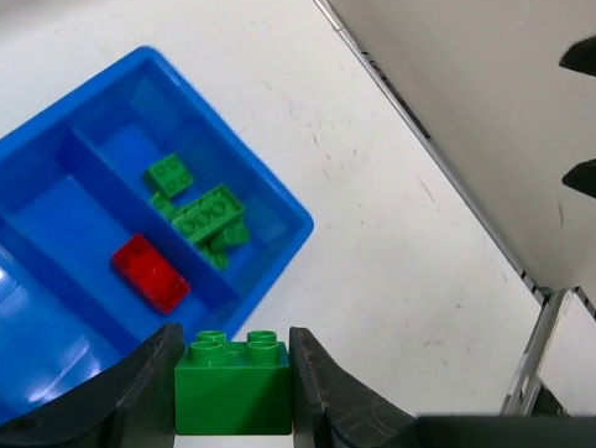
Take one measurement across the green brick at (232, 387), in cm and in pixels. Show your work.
Physical size ≈ 2.6 cm
Endpoints: (232, 342), (233, 433)
Size in the image = √((233 - 232)² + (433 - 342)²) = 91 px
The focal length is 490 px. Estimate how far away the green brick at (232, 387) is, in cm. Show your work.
Depth = focal length · physical size / size in the image = 490 · 2.6 / 91 = 14.0 cm
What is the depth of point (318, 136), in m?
0.57
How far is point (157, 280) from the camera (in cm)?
39.2
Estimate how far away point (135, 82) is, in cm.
39.1
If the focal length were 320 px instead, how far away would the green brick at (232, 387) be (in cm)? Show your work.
Depth = focal length · physical size / size in the image = 320 · 2.6 / 91 = 9.1 cm
